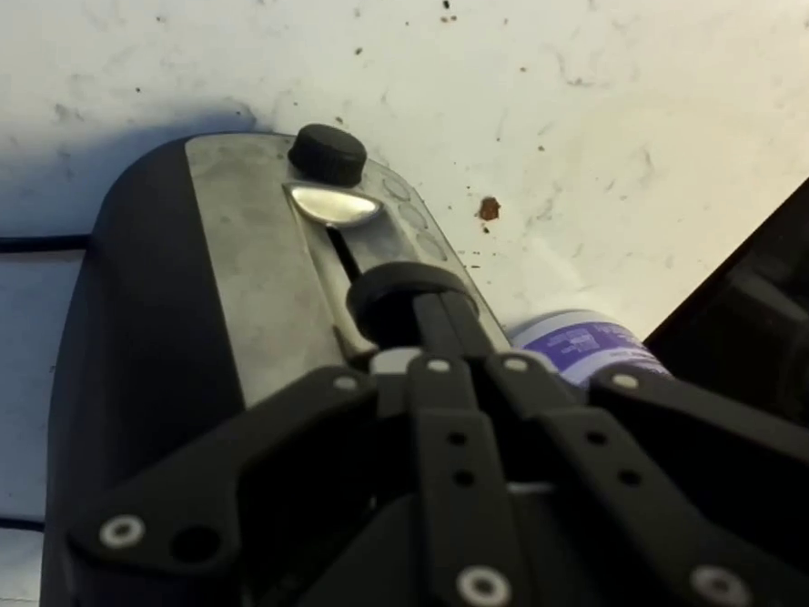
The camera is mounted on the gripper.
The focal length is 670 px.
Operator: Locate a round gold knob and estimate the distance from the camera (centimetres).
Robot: I'd need a view that shows the round gold knob, and this one doesn't.
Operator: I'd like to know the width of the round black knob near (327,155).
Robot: 2.8cm wide.
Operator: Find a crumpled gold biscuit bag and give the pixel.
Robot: There isn't a crumpled gold biscuit bag in this view.
